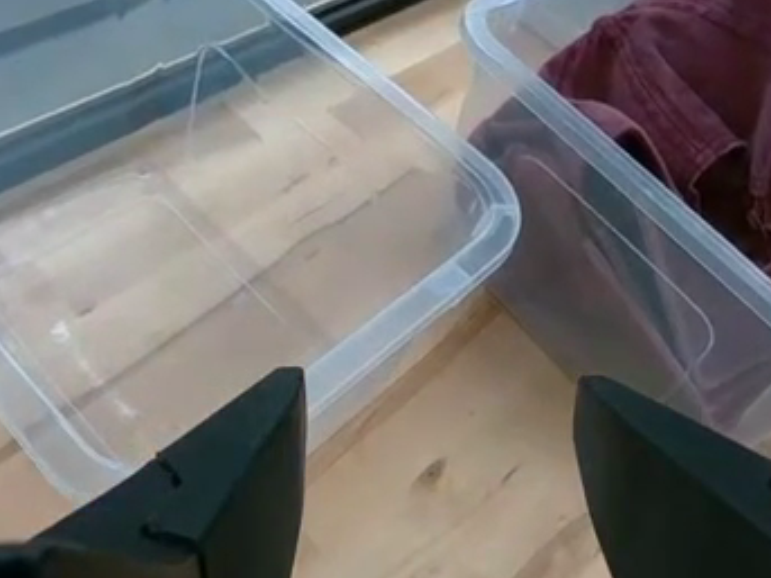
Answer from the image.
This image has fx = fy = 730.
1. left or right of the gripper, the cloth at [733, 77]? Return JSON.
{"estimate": "right"}
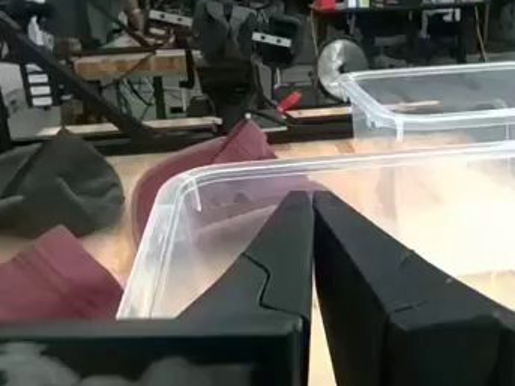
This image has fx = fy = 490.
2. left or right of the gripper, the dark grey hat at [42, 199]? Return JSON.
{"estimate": "left"}
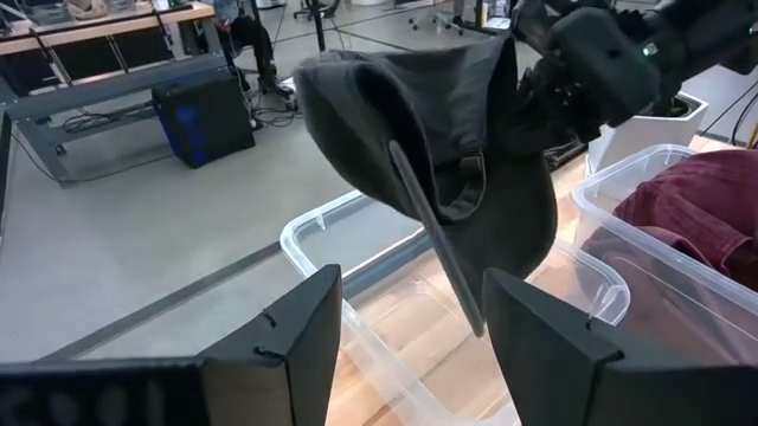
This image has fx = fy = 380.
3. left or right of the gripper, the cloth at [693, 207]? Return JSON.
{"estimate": "right"}
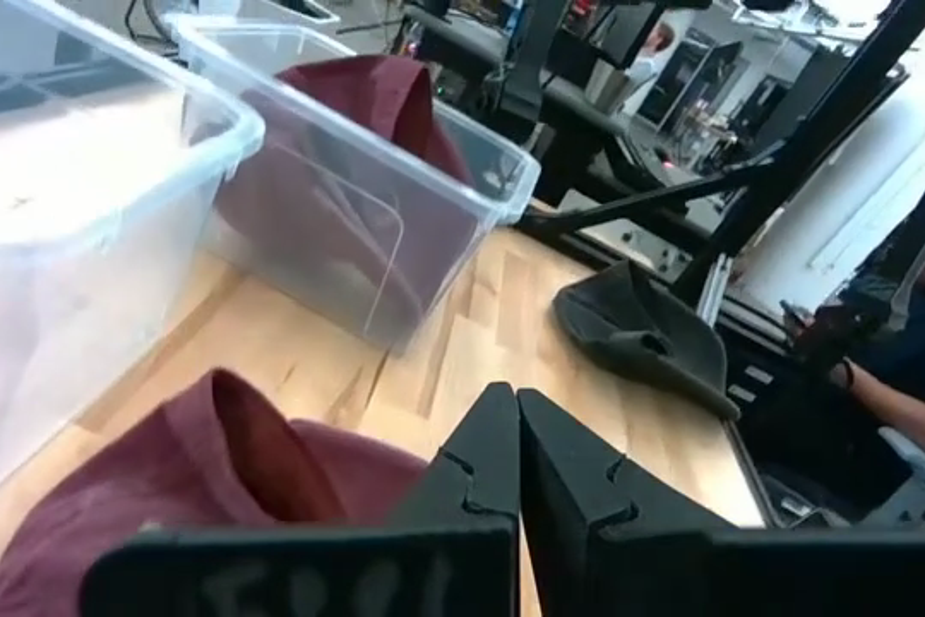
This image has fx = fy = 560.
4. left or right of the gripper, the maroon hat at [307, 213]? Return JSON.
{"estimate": "left"}
